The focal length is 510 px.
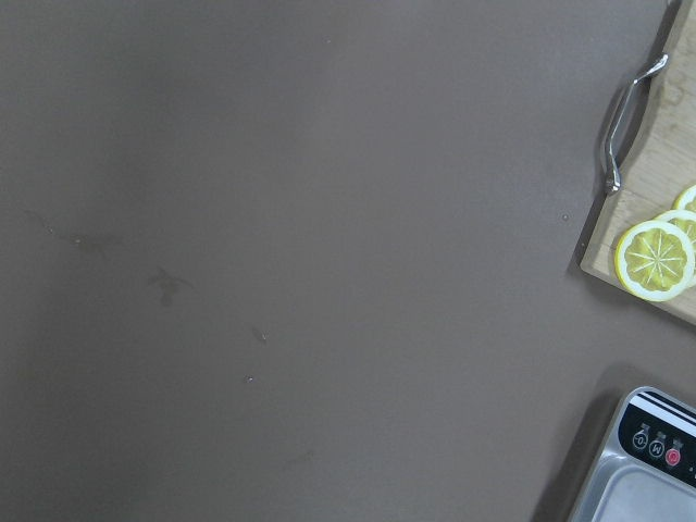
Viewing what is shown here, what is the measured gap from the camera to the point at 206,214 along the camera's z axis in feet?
1.120

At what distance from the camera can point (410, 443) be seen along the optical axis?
1.171ft

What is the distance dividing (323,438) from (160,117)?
24.4cm

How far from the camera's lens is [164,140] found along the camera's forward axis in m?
0.339

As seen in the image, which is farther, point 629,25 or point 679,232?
point 629,25

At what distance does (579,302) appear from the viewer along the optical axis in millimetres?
378

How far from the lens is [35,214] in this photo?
32.6 centimetres

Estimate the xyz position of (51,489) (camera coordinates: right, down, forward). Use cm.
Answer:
(-19.0, 14.5, 32.2)

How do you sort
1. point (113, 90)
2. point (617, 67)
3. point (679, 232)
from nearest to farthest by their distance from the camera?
point (113, 90) < point (679, 232) < point (617, 67)

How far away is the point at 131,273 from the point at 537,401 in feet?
0.985

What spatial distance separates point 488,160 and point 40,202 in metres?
0.307

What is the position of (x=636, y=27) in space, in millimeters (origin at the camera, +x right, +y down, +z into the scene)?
(225, -184, 392)

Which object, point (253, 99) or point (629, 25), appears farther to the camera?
point (629, 25)

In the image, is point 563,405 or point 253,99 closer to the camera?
point 253,99

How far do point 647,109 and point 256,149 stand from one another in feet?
0.976

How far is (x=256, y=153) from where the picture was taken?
347 millimetres

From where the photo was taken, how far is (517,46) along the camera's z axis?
1.237ft

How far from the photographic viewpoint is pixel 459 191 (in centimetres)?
36.7

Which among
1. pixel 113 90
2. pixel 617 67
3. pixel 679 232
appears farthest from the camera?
pixel 617 67

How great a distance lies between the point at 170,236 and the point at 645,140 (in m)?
0.349

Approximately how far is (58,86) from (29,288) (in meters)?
0.133

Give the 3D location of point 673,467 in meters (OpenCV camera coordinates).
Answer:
(0.234, 0.146, 0.362)

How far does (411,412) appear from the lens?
35.8cm
